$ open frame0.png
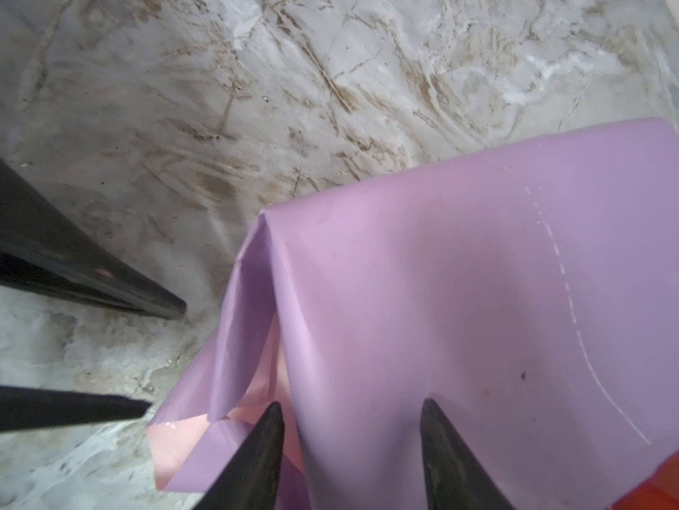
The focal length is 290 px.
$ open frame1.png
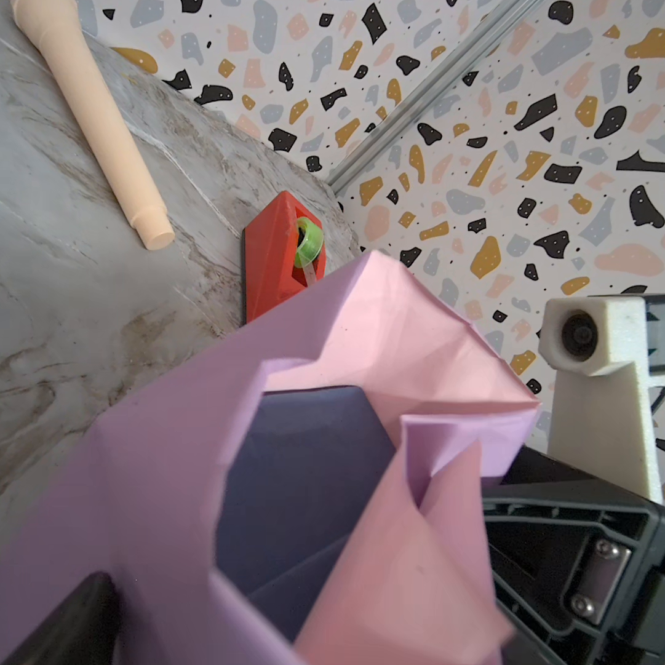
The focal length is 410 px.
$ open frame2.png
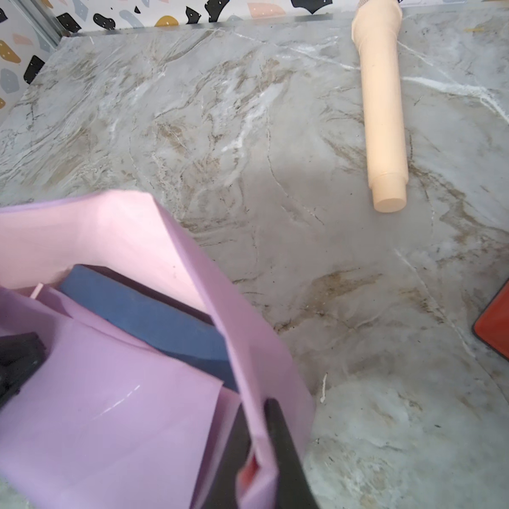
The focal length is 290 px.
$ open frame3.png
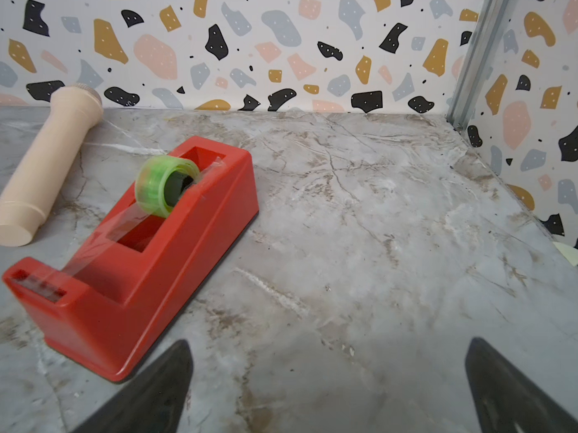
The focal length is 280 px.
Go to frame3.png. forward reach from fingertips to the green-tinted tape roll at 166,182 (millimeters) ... 108
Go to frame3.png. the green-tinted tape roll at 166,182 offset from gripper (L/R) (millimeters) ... left 106
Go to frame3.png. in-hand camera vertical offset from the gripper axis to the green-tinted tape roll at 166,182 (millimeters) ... up 10
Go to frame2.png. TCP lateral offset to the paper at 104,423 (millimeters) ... left 58
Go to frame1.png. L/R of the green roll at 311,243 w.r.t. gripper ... right
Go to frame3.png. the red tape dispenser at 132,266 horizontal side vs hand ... left
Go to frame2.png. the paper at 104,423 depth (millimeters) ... 109
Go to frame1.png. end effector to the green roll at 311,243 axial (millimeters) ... 331
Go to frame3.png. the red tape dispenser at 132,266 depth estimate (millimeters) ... 160
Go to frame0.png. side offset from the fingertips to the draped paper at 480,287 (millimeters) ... right 47
